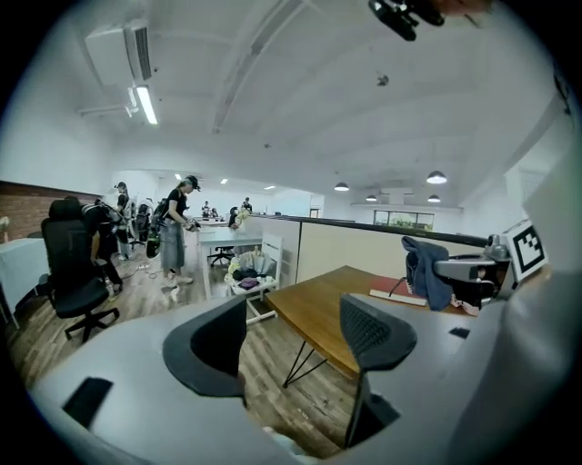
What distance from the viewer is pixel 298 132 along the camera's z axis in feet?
11.258

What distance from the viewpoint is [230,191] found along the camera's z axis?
455.6 cm

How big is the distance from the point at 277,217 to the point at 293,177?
148.59 inches

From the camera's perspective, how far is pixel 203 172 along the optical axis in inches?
129.57

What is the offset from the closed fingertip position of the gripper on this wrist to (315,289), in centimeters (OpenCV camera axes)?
(8.6, 20.5, 45.6)

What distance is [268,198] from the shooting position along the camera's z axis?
5432 millimetres

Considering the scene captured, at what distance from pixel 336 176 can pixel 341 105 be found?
331.9 cm

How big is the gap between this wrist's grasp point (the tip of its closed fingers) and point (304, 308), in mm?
388

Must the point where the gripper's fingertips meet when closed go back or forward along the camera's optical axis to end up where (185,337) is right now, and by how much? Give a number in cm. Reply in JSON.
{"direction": "back", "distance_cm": 7.4}

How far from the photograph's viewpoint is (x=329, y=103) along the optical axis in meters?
2.280

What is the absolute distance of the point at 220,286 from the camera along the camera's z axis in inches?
66.30

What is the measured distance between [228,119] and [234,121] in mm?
154

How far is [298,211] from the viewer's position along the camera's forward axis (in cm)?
591.2

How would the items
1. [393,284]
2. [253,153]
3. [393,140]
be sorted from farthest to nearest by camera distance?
[253,153] > [393,140] > [393,284]

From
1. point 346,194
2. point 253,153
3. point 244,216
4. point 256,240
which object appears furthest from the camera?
point 346,194

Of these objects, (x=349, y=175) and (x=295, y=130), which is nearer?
(x=295, y=130)

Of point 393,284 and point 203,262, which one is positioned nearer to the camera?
point 393,284

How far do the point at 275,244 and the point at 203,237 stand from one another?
2.728ft

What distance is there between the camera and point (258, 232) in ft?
6.302

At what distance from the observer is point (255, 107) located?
95.81 inches

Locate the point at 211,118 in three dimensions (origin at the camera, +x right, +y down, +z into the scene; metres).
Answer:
(-1.988, -2.710, 2.480)

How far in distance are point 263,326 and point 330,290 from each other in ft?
3.086

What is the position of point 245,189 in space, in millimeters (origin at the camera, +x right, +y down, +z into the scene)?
(-1794, -1511, 4816)

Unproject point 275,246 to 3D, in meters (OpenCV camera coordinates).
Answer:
(-0.172, 0.155, 1.267)

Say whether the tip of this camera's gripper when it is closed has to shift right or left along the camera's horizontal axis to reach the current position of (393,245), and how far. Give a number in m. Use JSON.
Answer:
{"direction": "right", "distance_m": 0.531}

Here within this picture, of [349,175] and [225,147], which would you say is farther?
[349,175]

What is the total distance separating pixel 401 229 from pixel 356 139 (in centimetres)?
393.2
